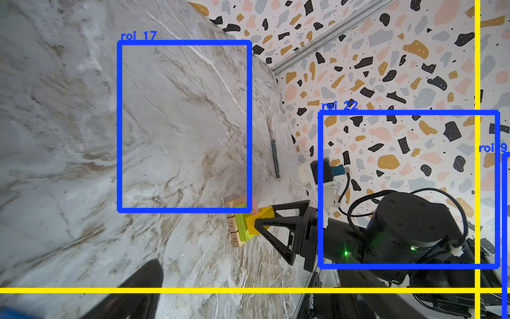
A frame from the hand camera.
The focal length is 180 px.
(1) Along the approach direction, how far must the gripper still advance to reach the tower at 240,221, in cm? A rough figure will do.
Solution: ~19 centimetres.
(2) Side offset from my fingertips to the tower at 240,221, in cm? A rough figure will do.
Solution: 2 centimetres left.
